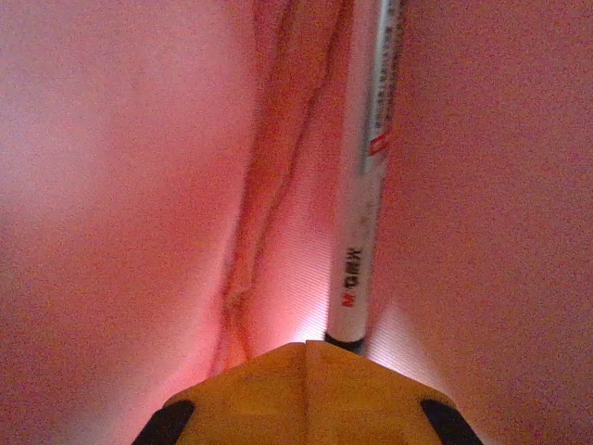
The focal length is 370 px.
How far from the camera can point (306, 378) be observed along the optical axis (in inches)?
2.77

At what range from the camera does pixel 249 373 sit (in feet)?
0.241

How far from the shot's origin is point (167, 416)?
59 millimetres

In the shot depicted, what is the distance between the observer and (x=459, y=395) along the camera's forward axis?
95mm

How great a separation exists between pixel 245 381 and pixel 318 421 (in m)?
0.019

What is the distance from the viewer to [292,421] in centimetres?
5.7

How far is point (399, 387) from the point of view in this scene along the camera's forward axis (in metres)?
0.067

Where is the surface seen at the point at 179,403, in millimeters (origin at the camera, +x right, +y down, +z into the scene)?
(-20, 31, 63)

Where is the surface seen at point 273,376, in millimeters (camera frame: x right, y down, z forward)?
(-4, 30, 72)

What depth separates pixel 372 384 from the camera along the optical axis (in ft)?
0.227

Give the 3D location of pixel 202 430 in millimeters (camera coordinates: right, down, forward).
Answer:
(-15, 32, 57)

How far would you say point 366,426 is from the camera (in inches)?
2.26

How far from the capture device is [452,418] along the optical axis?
0.057 meters
